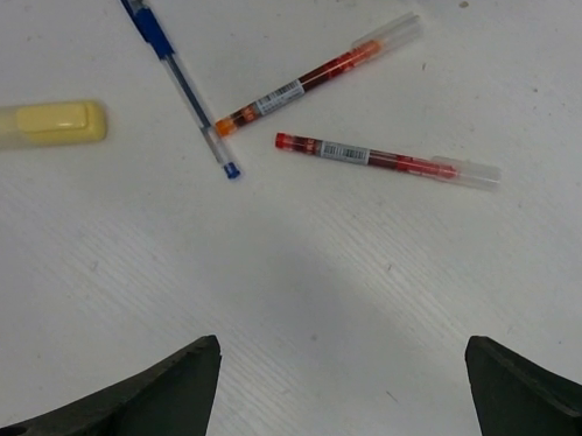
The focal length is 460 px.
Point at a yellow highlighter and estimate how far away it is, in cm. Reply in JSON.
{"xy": [70, 121], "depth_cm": 26.7}
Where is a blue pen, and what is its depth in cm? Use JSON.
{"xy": [205, 122], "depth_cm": 28.1}
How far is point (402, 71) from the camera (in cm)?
28.9
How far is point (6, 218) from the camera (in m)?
0.282
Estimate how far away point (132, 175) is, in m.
0.284
